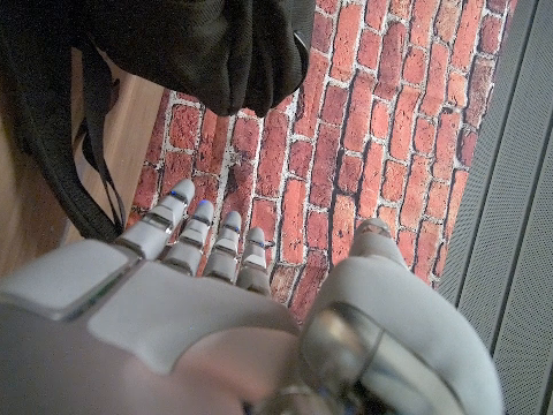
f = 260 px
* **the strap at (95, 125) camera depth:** 8 in
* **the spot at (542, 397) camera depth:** 49 in
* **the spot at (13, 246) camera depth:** 7 in
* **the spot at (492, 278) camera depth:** 53 in
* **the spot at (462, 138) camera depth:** 30 in
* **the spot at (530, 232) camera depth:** 50 in
